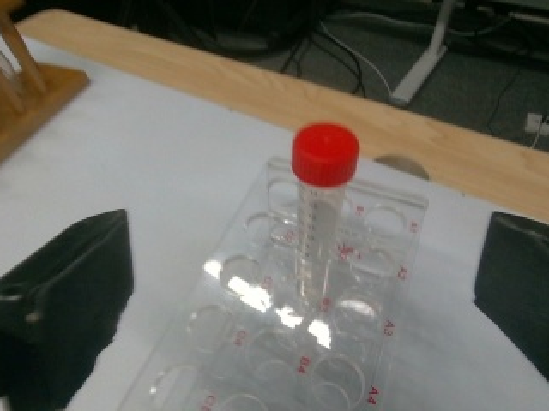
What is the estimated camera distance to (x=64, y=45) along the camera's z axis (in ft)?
1.523

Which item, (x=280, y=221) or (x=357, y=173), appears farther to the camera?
(x=357, y=173)

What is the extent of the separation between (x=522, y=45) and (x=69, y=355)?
6.313ft

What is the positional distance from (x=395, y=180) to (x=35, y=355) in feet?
0.836

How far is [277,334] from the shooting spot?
0.137 meters

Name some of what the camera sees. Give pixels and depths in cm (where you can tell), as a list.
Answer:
- clear tube rack (280, 326)
- red-capped tube (323, 223): 13.6 cm

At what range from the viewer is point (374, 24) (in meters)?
1.713

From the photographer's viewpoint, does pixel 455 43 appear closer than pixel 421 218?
No

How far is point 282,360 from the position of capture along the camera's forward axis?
13.1cm

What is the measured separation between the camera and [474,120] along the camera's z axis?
4.138ft

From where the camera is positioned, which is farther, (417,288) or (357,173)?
(357,173)

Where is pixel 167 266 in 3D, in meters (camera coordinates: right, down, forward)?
(-0.068, 0.039, 0.235)

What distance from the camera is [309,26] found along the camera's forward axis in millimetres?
1615

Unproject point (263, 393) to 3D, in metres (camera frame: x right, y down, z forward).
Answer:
(-0.004, 0.063, 0.124)

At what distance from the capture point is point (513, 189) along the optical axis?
0.955 ft

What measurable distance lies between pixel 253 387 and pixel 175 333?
9.6 cm

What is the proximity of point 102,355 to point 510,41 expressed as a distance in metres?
1.882

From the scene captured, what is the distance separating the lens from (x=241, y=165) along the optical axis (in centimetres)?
28.9
